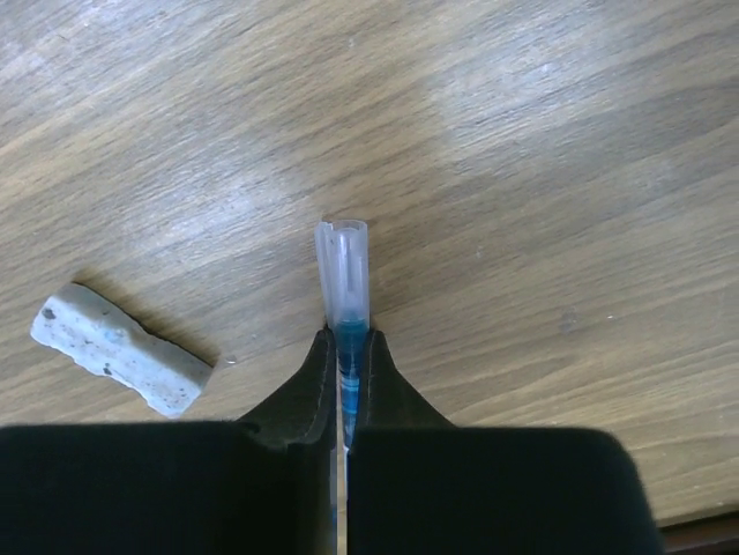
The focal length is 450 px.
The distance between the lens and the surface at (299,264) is 14.0 cm.
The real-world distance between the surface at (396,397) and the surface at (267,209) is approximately 7.0 cm.
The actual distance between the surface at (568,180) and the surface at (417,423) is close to 8.5 cm.
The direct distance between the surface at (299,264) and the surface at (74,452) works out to 10.8 cm.
